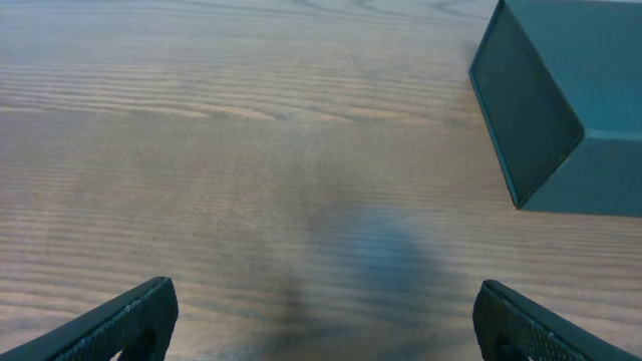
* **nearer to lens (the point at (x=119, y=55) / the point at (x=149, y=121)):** The point at (x=149, y=121)
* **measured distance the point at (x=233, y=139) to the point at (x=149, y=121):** 84 mm
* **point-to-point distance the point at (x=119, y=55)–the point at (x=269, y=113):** 203 mm
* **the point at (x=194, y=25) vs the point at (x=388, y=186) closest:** The point at (x=388, y=186)
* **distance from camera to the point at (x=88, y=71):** 346 mm
